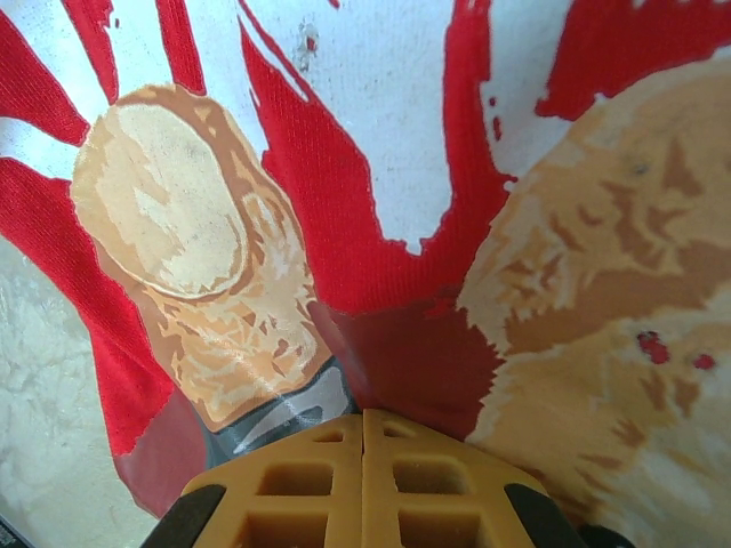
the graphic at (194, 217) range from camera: 8 centimetres
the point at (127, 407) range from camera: 13 centimetres
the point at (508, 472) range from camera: 7 centimetres
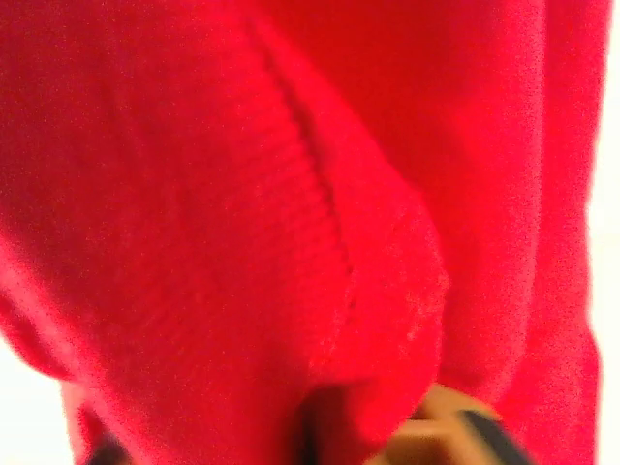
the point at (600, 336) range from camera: 26 centimetres
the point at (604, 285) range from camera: 27 centimetres
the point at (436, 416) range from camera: 6 centimetres
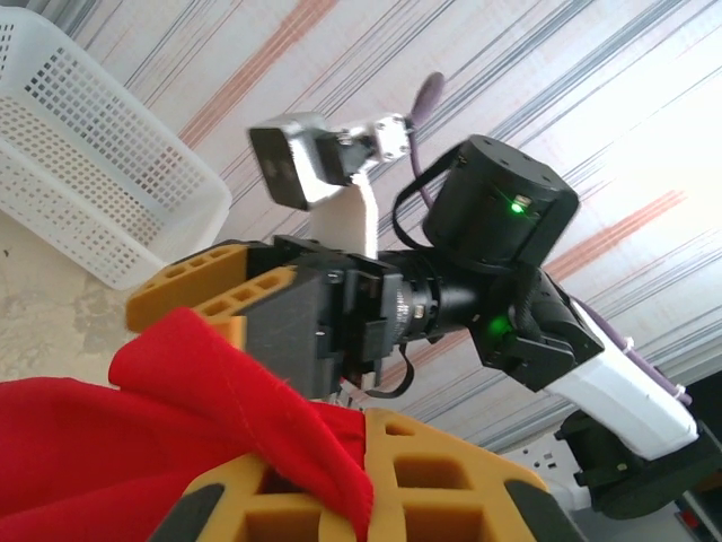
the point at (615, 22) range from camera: 56 centimetres
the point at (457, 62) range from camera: 60 centimetres
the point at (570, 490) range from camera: 42 centimetres
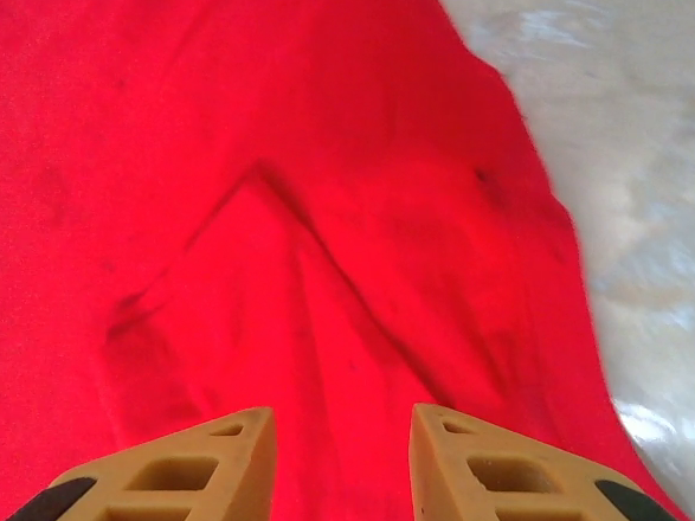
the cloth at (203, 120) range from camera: 17 centimetres
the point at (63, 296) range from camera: 20 centimetres
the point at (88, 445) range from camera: 21 centimetres
